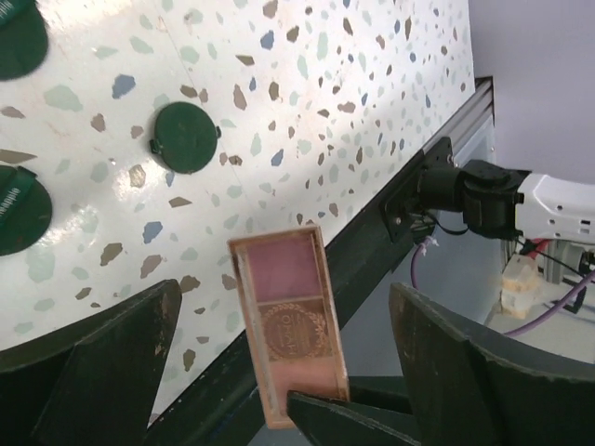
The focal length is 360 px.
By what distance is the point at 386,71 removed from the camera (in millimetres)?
445

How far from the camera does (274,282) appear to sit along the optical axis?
17.4 cm

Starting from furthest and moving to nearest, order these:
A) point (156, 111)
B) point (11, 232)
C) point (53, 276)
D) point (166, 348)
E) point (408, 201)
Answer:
point (408, 201)
point (156, 111)
point (53, 276)
point (11, 232)
point (166, 348)

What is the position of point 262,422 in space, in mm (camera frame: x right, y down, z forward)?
(-44, 211, 387)

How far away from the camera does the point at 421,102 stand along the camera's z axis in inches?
20.32

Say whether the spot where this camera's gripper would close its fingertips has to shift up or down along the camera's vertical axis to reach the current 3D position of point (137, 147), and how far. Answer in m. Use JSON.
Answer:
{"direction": "up", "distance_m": 0.080}

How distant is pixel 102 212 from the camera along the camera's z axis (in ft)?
0.805

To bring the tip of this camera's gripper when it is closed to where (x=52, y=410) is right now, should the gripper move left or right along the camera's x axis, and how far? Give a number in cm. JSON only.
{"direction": "left", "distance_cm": 4.2}

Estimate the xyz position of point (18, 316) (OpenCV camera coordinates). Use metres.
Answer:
(-0.176, 0.056, 0.221)

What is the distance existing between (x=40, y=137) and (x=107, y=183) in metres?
0.045

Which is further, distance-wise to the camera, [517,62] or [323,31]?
[517,62]

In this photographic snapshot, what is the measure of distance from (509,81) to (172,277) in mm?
670

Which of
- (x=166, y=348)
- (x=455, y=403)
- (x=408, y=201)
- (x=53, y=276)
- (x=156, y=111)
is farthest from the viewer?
(x=408, y=201)

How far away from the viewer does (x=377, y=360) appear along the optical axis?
0.547 meters

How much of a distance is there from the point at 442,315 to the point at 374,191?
381 mm

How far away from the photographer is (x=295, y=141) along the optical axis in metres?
0.359

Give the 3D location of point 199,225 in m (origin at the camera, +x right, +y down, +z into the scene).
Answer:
(-0.086, -0.001, 0.300)

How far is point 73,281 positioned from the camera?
0.787 feet

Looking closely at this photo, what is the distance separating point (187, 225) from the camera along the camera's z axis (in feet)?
0.957

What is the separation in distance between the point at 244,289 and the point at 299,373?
0.050 metres

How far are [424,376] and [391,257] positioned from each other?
423mm

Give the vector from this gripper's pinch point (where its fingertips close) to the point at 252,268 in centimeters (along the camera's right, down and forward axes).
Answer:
(-1.6, -0.4, 2.6)

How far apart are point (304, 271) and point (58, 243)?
0.550 ft

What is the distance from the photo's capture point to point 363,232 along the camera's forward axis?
1.515ft

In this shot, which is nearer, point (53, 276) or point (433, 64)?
point (53, 276)

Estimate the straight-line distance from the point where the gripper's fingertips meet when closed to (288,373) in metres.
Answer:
0.058

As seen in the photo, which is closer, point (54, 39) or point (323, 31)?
point (54, 39)
